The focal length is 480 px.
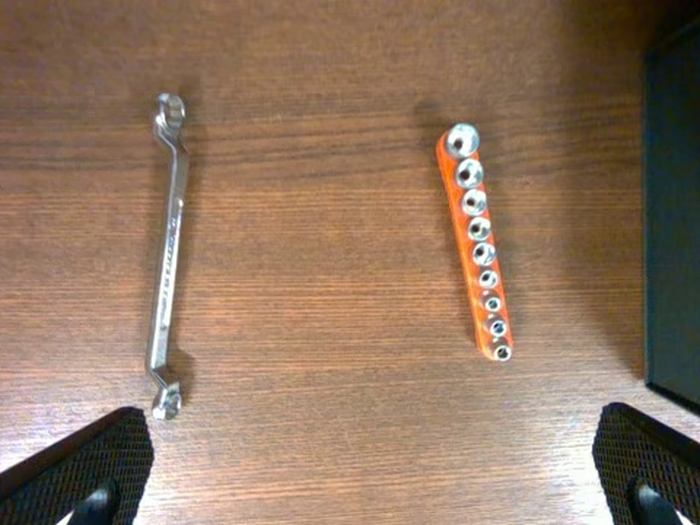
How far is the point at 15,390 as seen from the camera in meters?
0.258

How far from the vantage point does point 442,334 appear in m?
0.254

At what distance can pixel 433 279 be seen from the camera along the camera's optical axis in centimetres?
25.2

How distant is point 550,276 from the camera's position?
251 millimetres

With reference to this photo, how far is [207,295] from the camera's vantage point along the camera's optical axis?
0.831 ft

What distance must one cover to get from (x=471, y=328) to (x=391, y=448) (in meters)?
0.079

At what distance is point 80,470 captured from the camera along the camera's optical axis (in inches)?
3.00

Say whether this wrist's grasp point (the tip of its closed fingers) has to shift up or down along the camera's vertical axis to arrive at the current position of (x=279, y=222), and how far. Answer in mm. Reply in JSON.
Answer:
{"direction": "up", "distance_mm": 55}

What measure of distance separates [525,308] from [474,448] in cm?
8.3

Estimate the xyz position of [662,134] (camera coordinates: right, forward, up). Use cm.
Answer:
(16.0, 23.1, 6.5)

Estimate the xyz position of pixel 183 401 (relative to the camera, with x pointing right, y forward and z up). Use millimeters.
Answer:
(-89, 257, -75)

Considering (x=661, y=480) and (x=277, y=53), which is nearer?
(x=661, y=480)

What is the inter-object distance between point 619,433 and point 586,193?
19.4 centimetres

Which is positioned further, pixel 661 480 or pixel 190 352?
pixel 190 352

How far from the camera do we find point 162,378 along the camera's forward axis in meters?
0.248

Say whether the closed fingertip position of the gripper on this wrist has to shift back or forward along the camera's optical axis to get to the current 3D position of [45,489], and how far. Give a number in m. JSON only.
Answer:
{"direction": "back", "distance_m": 0.026}

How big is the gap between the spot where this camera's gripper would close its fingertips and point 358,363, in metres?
0.161

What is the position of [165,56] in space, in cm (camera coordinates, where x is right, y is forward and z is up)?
(-9.4, 24.5, 10.5)

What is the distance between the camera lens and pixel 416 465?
259 millimetres

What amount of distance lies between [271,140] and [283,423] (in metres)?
0.150

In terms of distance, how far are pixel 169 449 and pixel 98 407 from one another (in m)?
0.044

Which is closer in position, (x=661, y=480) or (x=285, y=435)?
(x=661, y=480)

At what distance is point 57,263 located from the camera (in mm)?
253

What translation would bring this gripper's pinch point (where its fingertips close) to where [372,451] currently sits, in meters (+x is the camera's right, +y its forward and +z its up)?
(0.008, 0.163, -0.070)

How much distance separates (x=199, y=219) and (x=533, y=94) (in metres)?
0.187
